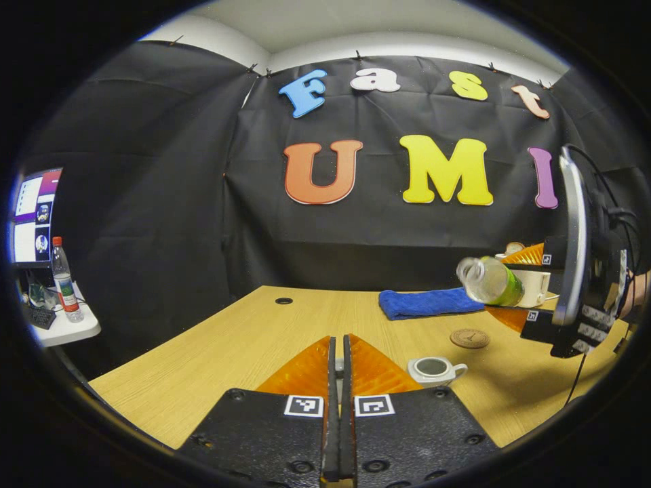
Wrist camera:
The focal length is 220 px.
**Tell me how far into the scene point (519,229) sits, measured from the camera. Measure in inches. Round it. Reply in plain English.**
Relative to the camera, point (519,229) sits at a depth of 22 in.

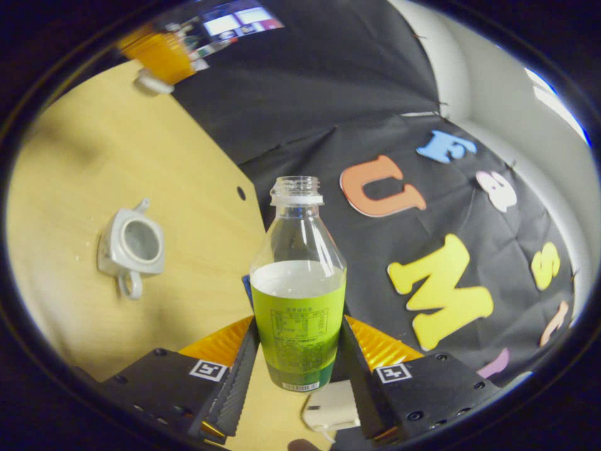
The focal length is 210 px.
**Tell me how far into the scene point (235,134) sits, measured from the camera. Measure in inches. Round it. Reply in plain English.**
Relative to the camera, point (235,134) sits at a depth of 32 in.

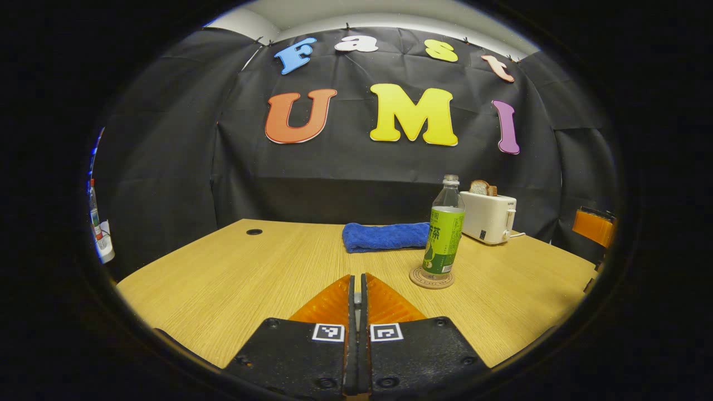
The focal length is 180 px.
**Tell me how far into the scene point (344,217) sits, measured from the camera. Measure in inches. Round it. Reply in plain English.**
Relative to the camera, point (344,217) sits at a depth of 25 in.

